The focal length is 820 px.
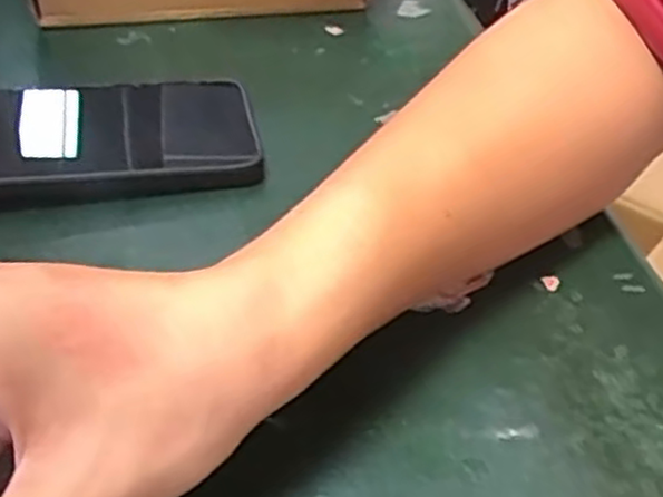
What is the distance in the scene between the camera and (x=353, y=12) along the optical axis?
49.0 cm

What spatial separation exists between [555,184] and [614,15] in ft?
0.283

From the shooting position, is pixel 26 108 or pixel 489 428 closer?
pixel 489 428

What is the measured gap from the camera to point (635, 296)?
0.326 metres

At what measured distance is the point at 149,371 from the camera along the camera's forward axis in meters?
0.206

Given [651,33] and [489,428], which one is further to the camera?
[651,33]

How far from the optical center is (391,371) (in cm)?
29.0

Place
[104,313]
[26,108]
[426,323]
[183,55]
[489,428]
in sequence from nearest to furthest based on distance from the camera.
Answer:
[104,313] < [489,428] < [426,323] < [26,108] < [183,55]

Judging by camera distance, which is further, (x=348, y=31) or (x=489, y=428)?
(x=348, y=31)

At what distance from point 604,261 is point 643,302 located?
0.079ft

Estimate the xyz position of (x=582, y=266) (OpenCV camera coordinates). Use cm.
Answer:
(10.1, 0.7, 33.5)

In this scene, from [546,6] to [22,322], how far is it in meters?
0.262

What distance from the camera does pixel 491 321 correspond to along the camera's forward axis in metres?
0.312

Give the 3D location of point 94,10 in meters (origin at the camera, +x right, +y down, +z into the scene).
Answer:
(-0.133, -0.133, 0.452)

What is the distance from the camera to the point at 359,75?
1.452 feet

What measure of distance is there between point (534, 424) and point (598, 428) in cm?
2.1

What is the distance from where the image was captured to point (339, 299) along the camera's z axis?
23.8 cm

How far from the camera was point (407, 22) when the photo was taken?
0.490m

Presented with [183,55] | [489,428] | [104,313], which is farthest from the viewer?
[183,55]

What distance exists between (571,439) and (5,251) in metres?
0.233

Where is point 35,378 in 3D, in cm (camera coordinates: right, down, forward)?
(-7.2, 3.1, 19.5)

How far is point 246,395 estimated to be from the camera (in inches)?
8.62

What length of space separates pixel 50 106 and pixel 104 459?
220 millimetres
